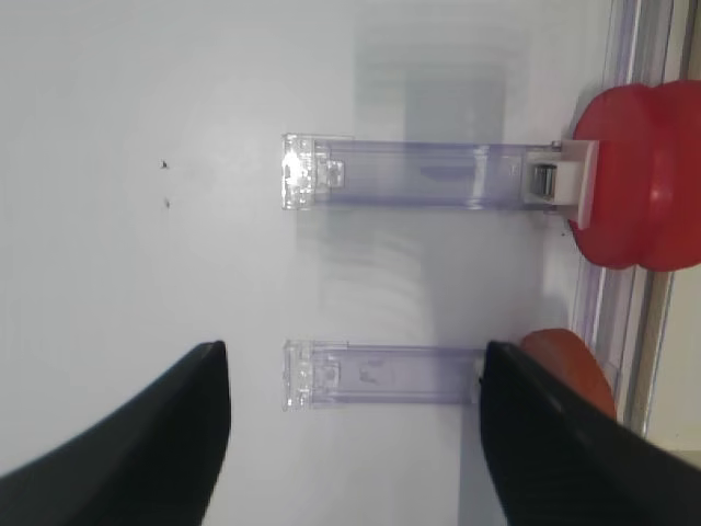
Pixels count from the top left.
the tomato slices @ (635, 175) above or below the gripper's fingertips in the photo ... Above
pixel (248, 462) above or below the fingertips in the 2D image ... Below
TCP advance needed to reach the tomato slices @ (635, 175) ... 4 in
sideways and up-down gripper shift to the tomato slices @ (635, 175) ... Right: 4 in, up: 1 in
